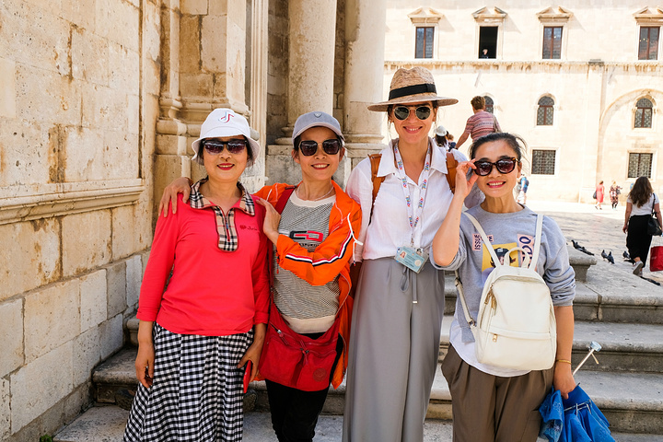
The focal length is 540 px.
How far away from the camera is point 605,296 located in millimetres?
4633

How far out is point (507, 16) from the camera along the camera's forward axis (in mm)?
30453

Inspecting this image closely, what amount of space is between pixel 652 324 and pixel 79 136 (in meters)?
4.68

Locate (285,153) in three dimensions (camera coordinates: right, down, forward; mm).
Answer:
(-599, -889, 7105)

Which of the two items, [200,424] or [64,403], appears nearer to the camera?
[200,424]

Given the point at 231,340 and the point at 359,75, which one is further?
the point at 359,75

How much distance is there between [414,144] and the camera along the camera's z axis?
8.59 ft

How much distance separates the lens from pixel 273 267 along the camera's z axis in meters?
2.57

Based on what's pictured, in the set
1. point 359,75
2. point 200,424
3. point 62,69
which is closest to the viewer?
point 200,424

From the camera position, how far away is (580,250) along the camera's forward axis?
20.4 feet

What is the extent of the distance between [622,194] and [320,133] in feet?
102

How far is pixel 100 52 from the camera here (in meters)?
3.52

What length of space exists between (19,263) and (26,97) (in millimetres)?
865

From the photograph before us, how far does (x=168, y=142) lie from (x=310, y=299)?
255 cm

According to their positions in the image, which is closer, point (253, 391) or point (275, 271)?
point (275, 271)

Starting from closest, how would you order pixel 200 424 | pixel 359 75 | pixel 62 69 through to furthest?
pixel 200 424, pixel 62 69, pixel 359 75

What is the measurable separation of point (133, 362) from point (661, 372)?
3.85 meters

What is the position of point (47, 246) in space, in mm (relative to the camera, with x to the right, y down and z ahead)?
(-1600, 143, 3047)

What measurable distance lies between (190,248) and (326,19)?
211 inches

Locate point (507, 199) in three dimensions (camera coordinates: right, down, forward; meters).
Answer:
(0.79, -0.10, 2.41)

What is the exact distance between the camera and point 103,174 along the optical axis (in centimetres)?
360

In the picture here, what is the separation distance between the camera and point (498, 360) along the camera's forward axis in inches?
84.3

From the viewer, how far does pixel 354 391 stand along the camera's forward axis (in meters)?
2.63
